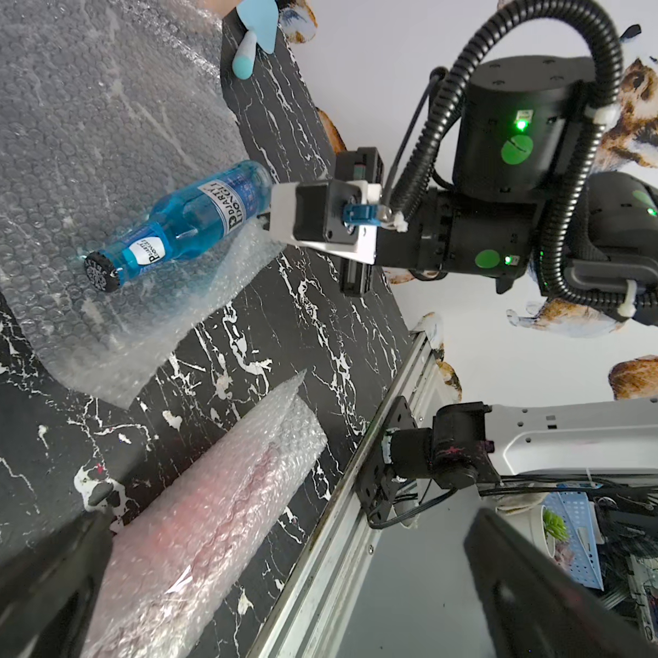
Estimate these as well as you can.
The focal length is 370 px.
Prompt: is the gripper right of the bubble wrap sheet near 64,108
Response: Yes

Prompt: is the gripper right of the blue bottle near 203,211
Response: Yes

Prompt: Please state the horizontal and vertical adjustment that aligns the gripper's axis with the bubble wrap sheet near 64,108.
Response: 7.1 inches to the left, 3.8 inches up

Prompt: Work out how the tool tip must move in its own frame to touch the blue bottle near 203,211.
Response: 2.7 inches to the left, 1.1 inches up, 9.3 inches forward

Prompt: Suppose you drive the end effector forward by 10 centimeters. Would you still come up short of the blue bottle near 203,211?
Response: Yes

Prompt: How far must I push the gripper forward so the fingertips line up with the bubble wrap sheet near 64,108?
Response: ~10.7 inches

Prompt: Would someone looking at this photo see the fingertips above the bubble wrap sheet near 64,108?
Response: No

